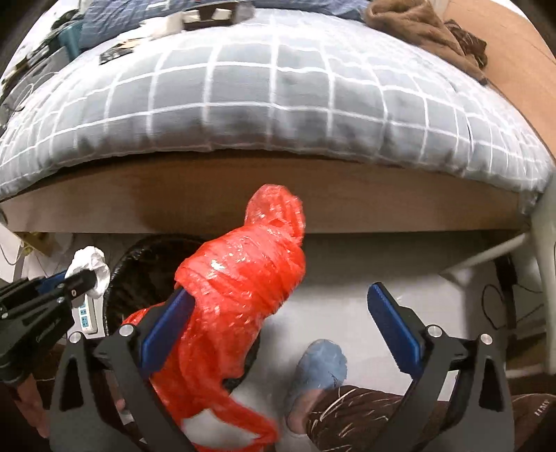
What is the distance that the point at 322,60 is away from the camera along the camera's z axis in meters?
0.144

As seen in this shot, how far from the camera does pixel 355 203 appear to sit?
0.278m

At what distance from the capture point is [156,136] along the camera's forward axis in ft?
0.460

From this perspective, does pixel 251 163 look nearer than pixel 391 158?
No

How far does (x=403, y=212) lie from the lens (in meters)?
0.304

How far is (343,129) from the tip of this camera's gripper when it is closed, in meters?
0.126

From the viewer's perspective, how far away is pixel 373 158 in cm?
17.8

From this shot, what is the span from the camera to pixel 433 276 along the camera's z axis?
1.940 ft

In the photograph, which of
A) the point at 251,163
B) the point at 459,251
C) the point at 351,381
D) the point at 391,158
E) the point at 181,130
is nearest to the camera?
the point at 181,130

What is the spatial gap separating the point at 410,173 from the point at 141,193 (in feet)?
1.103

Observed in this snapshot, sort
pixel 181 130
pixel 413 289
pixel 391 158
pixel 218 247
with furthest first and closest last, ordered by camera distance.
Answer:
pixel 413 289 > pixel 391 158 > pixel 181 130 > pixel 218 247

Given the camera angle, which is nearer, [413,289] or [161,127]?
[161,127]

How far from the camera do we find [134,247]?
0.308m

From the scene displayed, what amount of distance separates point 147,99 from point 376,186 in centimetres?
26.0

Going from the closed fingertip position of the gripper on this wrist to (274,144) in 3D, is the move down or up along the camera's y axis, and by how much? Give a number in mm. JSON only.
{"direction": "up", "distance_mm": 103}

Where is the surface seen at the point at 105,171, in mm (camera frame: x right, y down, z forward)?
(-212, -66, 183)

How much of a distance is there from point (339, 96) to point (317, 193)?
0.430 feet

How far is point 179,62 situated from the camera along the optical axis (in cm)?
12.2

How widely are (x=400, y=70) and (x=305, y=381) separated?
1.918 ft

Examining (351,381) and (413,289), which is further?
(413,289)

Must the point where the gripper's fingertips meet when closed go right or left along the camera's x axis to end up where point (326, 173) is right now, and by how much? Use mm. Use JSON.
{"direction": "right", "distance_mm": 46}

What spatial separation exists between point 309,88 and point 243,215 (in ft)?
0.633

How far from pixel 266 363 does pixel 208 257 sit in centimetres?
48.0

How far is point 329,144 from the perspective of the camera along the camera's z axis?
16.5 centimetres

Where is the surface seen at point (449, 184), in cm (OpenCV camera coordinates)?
(24.0, -6.1, 23.8)

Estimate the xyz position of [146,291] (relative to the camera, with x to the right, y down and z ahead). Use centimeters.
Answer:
(-27.3, 13.0, 35.2)

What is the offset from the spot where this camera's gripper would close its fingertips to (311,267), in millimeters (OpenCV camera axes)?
(75, 76, 450)
